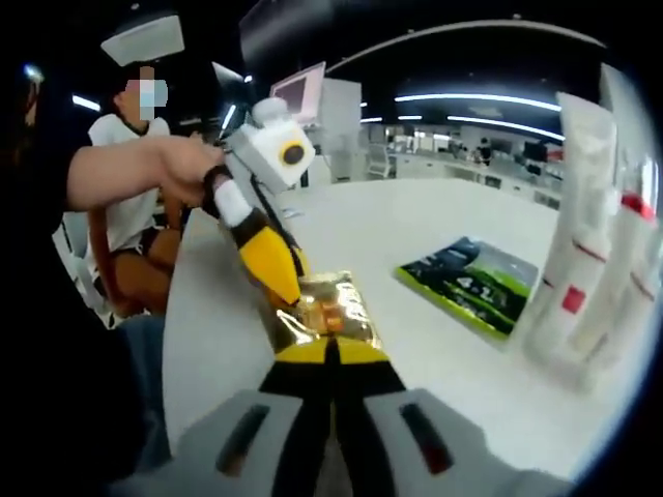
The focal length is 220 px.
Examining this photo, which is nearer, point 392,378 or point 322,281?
point 392,378

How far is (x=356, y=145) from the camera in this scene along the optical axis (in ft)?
13.12

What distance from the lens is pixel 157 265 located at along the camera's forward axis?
2.061 feet

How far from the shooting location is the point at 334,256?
23.0 centimetres

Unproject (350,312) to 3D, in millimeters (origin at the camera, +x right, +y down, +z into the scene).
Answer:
(13, 42, 134)

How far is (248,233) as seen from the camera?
13.5cm

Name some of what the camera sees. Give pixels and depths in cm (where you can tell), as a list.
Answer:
- white tubes [592, 260]
- gold sachet [321, 311]: 13.2 cm

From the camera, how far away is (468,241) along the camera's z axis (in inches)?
9.68

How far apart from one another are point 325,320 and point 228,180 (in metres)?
0.12

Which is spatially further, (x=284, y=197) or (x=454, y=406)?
(x=284, y=197)

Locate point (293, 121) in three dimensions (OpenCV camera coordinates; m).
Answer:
(-0.035, -0.117, 0.180)

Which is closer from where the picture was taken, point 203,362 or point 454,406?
point 454,406

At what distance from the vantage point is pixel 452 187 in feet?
2.08

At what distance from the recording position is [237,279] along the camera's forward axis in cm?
19.2

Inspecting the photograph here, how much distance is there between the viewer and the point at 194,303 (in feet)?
0.51

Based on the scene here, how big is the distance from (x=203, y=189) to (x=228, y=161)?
6.0 centimetres

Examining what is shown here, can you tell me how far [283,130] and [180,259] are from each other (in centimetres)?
19.4

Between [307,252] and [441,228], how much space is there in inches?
8.25
